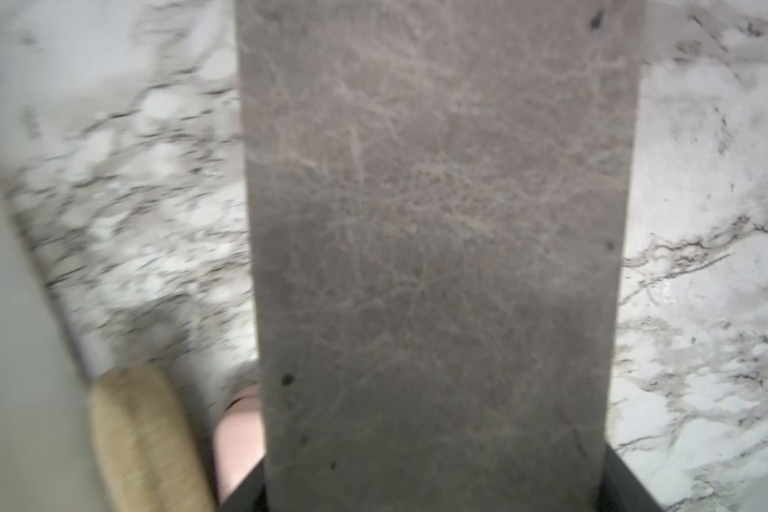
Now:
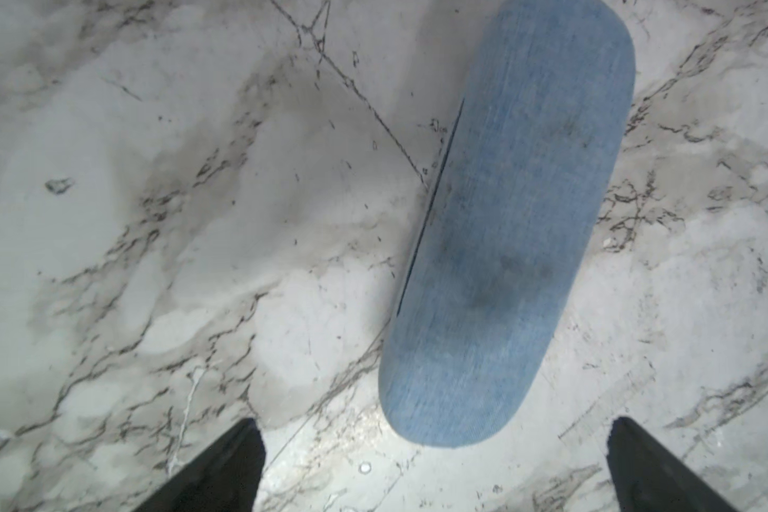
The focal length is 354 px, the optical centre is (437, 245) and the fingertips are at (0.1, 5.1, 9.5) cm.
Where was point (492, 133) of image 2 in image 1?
out of view
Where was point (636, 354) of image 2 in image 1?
[587, 180]
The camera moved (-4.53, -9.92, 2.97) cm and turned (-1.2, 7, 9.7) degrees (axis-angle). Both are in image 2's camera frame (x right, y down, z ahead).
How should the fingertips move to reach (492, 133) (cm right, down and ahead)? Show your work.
In image 1: out of view, so can't triangulate
Depth by eye ≈ 10.8 cm
Right of the camera ≈ 1.7 cm
Down from the camera ≈ -3.2 cm
From the fingertips = (right, down, depth) - fingertips = (1.7, -3.2, 10.8) - (0.1, 5.1, 9.5) = (1.6, -8.3, 1.3) cm
Between the fingers? no
